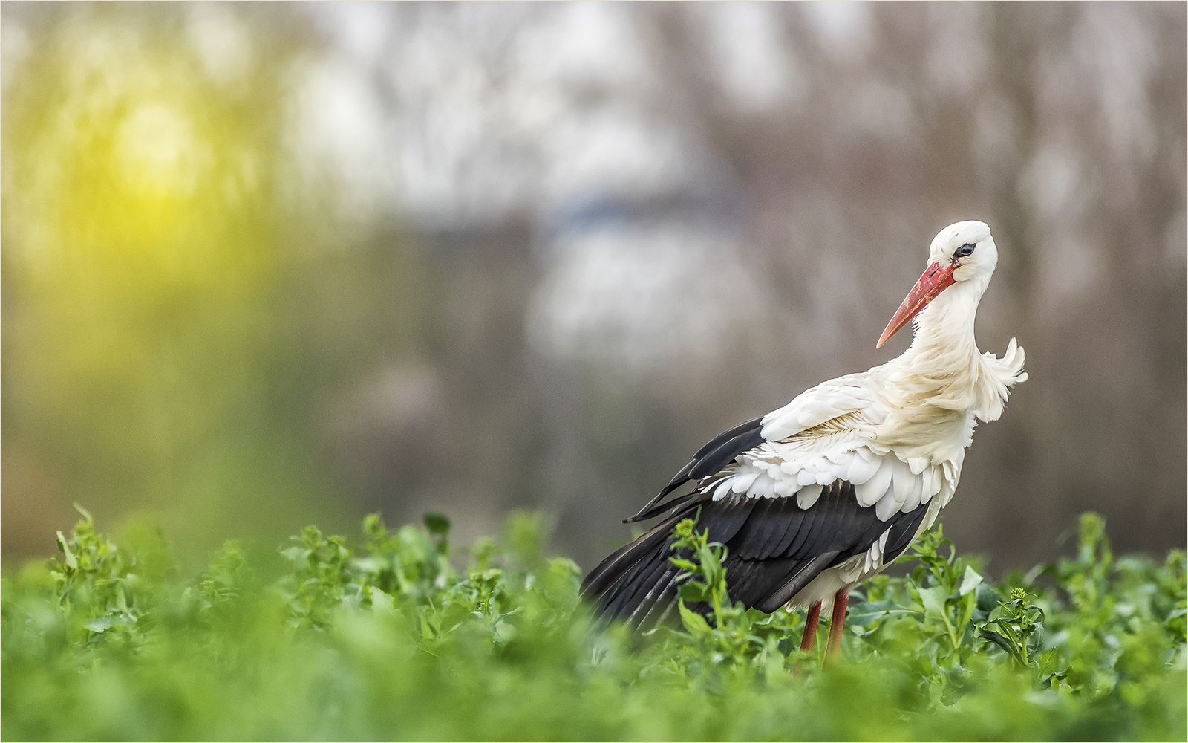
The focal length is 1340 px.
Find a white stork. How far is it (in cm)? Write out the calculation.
Location: (835, 464)
Edges: (632, 624), (996, 261)
Size in the image = sqrt((996 - 632)**2 + (624 - 261)**2) = 514 px
Real size ~ 76.0 cm
Distance from the camera = focal length * real size / size in the image = 1340 * 76.0 / 514 = 198.1 cm
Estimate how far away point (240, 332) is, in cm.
145.0
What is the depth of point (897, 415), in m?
1.986
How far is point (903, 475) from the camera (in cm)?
197.7
